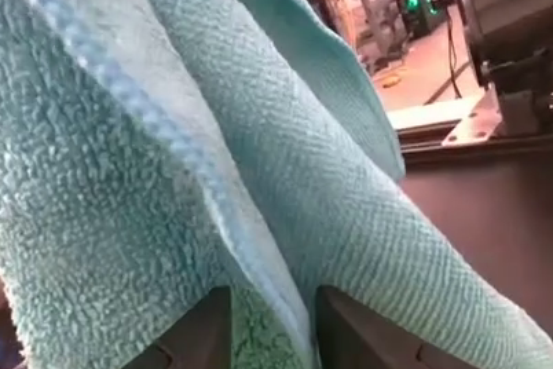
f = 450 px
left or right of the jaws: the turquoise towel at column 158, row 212 Left, that's it.
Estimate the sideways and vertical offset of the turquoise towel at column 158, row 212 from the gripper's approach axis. It's 1.1in left and 0.9in up.
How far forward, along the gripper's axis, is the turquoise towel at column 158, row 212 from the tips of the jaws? Around 0.2in forward.
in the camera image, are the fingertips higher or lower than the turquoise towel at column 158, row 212 The fingertips are lower in the camera image.
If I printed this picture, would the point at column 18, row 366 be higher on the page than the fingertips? No.
